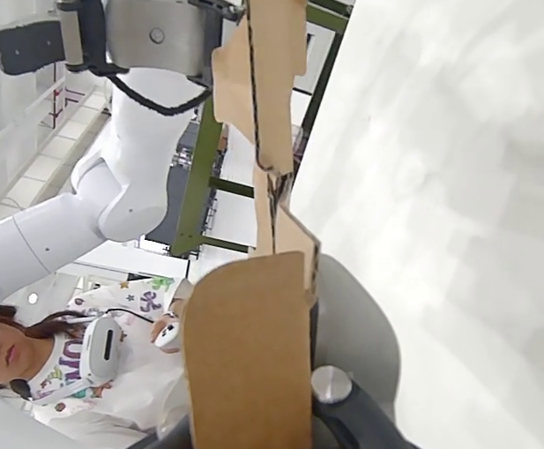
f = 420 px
* **real distance the carton seen at column 251, row 380 to the point at column 55, row 152:** 7037 mm
* **real distance the point at column 402, row 162 to the point at column 153, row 330:** 806 mm
* **real distance the point at column 376, row 48 to the point at column 264, row 135:** 453 mm
* **real distance the point at column 419, row 337 to the point at column 257, row 27:** 265 mm
* **camera proximity the carton seen at column 251, row 380 vs the point at column 376, row 48:** the carton seen at column 251, row 380
